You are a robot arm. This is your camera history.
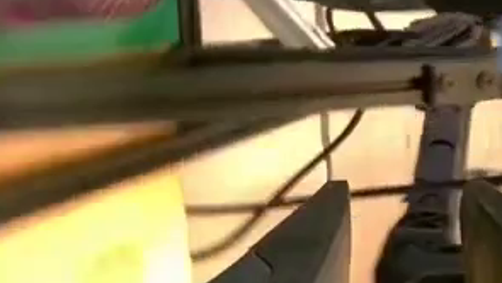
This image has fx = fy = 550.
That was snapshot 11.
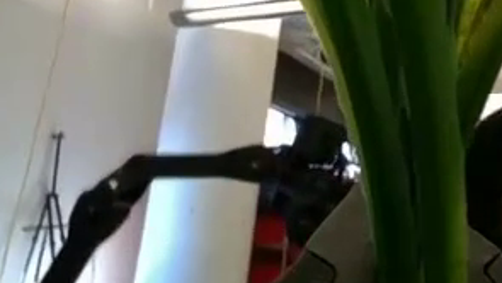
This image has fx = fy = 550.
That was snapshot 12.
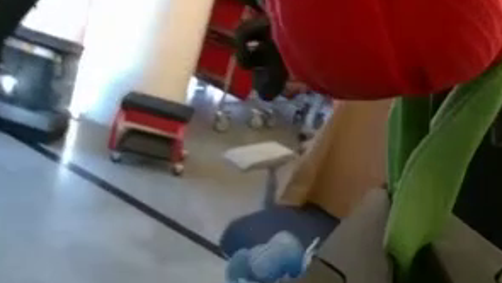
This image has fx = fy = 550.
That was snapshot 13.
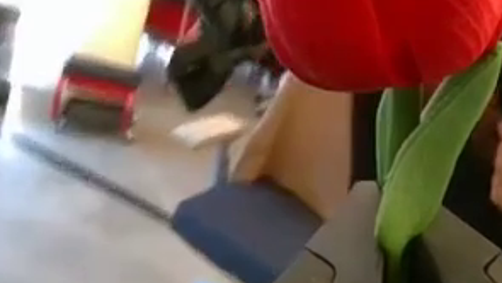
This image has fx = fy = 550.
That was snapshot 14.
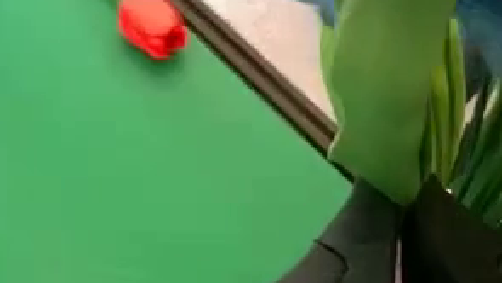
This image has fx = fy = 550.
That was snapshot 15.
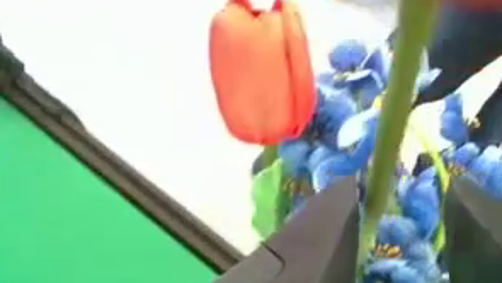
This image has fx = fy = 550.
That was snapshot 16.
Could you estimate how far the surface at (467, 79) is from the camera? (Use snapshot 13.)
7.7cm
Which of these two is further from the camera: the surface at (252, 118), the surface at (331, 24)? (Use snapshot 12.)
the surface at (252, 118)
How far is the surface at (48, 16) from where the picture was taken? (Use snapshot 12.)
355.2cm
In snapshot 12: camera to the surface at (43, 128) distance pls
356.1cm
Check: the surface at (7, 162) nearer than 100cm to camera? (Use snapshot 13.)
no
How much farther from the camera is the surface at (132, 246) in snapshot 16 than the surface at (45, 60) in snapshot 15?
10.1cm
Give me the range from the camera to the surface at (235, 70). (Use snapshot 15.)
37.8cm
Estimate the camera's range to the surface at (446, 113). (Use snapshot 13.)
8.0cm
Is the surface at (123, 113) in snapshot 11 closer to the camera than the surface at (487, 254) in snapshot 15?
no
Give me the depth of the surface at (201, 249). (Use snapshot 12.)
348.0cm
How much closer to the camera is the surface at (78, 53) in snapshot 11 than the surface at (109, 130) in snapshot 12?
348.2cm
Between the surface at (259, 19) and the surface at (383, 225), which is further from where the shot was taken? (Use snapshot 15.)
the surface at (259, 19)
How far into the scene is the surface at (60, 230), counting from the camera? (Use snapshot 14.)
228.5cm
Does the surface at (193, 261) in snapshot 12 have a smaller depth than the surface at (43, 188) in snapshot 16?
no
